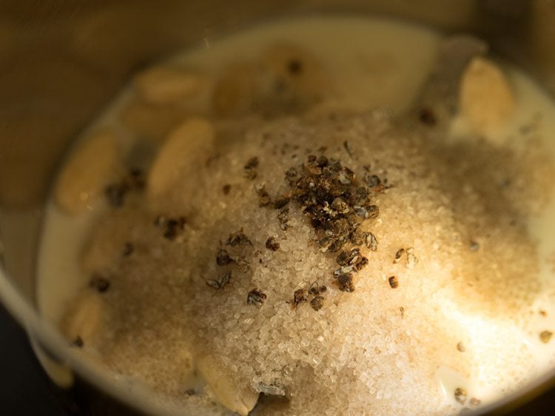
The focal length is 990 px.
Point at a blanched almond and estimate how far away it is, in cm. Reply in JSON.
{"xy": [87, 172], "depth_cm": 22.9}
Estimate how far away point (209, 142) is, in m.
0.221
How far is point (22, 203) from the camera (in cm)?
22.4
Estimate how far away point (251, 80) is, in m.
0.242
